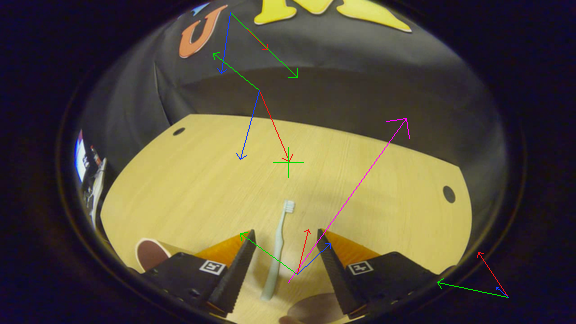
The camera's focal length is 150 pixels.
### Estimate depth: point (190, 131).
0.433 m

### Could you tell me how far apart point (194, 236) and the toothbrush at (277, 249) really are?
0.139 m

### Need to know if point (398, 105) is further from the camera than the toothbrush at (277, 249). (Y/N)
Y

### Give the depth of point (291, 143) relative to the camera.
0.321 m

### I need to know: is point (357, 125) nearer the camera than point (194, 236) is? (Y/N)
N

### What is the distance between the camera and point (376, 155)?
0.276 m

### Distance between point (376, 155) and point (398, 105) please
0.139 m

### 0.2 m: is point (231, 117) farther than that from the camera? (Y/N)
Y

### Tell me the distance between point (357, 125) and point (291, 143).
0.172 m

